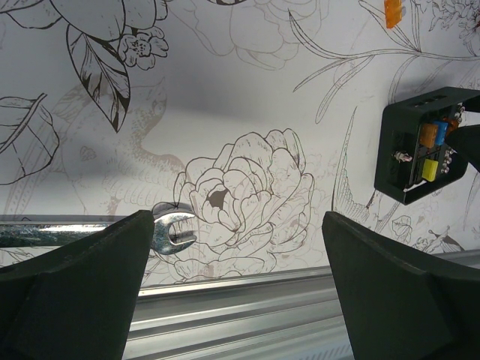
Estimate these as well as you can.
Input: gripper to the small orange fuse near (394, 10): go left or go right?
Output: right
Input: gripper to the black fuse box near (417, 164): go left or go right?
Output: right
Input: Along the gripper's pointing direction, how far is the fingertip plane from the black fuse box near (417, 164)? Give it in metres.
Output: 0.090 metres
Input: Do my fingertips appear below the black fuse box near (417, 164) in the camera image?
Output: yes
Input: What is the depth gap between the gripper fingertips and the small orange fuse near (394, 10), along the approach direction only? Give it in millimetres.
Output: 144 millimetres
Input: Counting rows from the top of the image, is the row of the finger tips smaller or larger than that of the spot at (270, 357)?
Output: smaller
